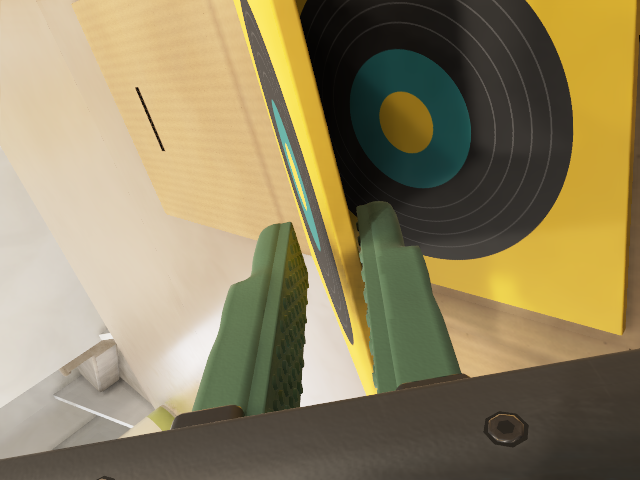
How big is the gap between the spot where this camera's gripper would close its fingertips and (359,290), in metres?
0.03

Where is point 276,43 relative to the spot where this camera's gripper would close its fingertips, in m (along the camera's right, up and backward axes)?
(-0.013, 0.045, 0.041)

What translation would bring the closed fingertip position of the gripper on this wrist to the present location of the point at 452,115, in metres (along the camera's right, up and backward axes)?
(0.052, 0.053, -0.058)

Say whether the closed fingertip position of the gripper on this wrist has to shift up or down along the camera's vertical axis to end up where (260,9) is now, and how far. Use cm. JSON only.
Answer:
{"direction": "up", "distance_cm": 5.8}

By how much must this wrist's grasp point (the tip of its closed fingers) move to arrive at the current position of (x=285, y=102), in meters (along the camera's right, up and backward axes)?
(-0.013, 0.039, 0.012)

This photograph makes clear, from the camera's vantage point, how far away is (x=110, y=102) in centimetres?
46.3

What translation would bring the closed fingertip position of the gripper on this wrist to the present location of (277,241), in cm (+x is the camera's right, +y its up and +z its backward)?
(-1.5, 0.0, 1.3)

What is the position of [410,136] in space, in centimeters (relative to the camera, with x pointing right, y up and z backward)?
(4.2, 4.8, -23.2)

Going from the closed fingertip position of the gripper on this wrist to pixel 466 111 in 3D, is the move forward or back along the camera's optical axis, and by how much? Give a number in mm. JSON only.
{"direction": "forward", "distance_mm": 52}

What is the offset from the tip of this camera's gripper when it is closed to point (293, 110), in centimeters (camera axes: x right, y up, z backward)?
(-1.0, 3.3, 2.9)

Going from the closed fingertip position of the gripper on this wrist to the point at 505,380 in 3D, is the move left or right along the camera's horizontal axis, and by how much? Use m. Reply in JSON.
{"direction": "right", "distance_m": 0.019}

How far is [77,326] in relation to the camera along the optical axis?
9.547 feet

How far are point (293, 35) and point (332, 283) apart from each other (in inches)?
4.50

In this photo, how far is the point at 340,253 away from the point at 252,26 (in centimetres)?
9.7

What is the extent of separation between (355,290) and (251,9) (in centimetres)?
9.3

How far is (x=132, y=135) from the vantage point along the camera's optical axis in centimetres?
45.9

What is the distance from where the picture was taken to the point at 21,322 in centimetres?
269.6

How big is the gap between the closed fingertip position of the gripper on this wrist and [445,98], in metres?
0.10

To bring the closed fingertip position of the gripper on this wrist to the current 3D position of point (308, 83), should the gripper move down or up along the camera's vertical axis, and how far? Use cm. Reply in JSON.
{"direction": "up", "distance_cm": 3.4}

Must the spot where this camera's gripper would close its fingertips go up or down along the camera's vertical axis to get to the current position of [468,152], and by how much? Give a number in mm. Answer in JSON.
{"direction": "up", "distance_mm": 38}
